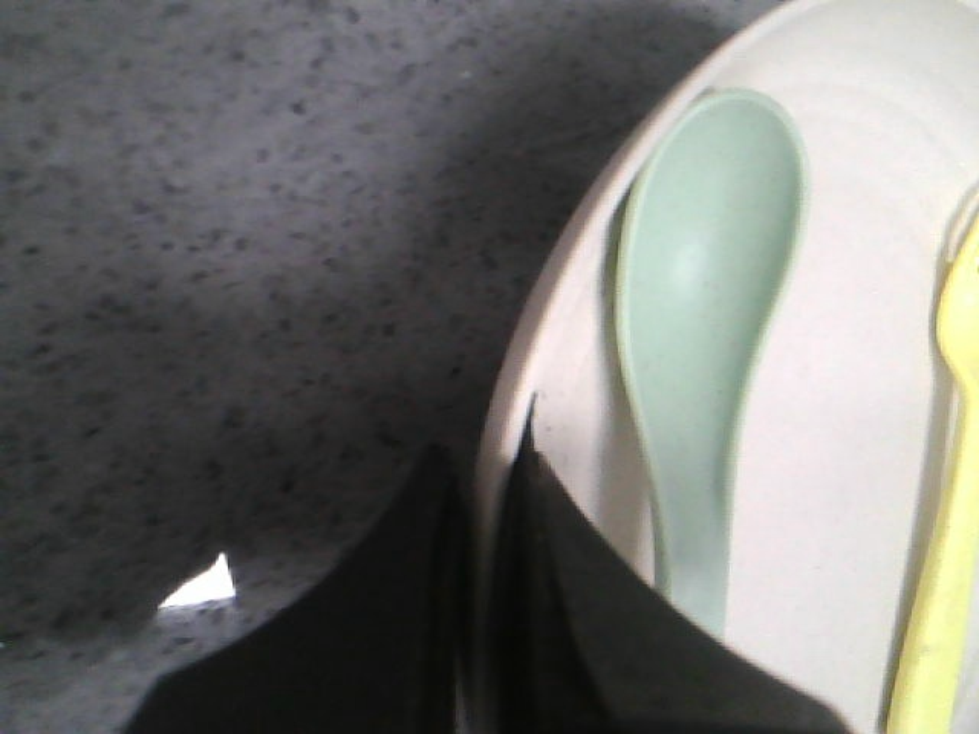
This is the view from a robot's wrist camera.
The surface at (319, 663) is 9.8 centimeters above the countertop.
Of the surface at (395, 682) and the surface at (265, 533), the surface at (395, 682) is higher.
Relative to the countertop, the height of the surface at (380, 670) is 10.2 centimeters.
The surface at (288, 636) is 9.1 centimeters above the countertop.
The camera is 15.9 centimeters above the countertop.
